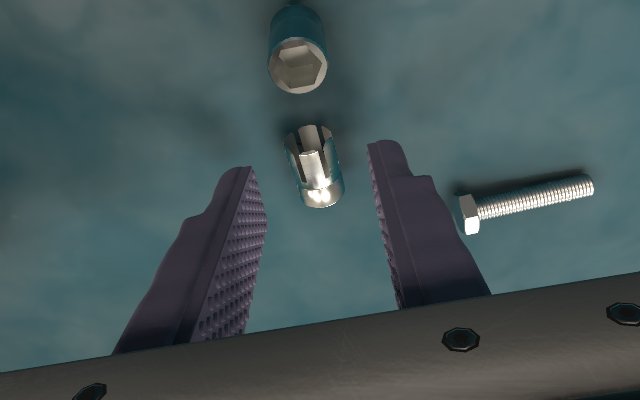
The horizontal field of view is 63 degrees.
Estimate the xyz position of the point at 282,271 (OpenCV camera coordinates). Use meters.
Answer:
(-0.018, 0.035, 0.257)

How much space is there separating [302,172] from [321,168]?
12 mm

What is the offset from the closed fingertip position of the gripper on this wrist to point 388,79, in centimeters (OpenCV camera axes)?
(2.7, -3.9, 0.7)

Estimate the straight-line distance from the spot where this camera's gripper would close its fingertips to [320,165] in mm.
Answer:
10

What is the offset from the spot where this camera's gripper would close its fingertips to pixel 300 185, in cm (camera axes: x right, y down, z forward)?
(-0.6, 0.0, 1.5)

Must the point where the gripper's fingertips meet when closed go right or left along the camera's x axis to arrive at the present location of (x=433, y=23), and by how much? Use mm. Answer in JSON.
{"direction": "right", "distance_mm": 41}

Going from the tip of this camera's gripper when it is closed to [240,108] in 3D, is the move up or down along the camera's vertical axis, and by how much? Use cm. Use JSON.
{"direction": "up", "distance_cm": 2.9}

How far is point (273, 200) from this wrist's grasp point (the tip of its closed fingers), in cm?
4.6

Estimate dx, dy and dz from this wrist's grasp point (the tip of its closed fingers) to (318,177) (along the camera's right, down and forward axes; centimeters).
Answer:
(0.1, -0.3, 1.0)

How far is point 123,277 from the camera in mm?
254

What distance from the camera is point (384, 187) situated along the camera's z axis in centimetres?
14.3

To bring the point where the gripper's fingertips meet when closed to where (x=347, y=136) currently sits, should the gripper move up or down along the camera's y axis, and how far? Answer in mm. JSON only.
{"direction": "up", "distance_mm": 20}

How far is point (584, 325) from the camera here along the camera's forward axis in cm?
6.5

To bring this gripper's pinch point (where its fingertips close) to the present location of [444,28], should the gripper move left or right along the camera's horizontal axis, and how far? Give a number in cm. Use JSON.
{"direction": "right", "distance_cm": 4.5}

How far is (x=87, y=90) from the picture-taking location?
0.189 metres

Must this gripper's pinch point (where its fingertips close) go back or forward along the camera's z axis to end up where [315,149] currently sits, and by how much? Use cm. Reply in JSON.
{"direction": "forward", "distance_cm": 2.3}

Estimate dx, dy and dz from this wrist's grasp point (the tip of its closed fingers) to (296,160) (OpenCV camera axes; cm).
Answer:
(-0.8, -1.0, 2.1)

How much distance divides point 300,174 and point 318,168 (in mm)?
12

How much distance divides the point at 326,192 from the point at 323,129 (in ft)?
0.079

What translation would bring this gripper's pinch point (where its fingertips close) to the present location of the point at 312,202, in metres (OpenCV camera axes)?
(-0.001, 0.006, 0.019)
